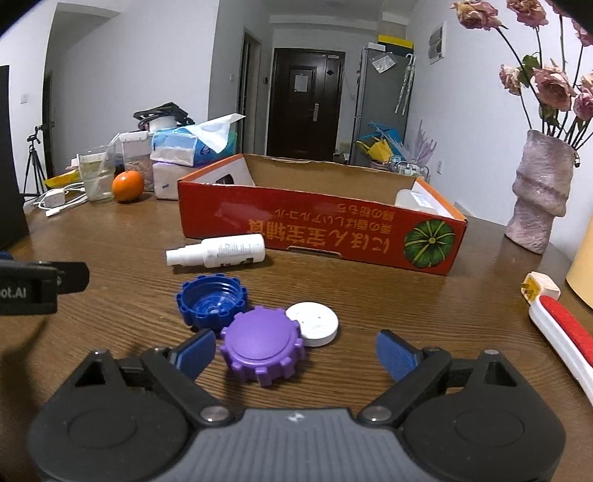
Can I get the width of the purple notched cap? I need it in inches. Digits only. 2.0
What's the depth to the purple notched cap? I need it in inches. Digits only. 6.2
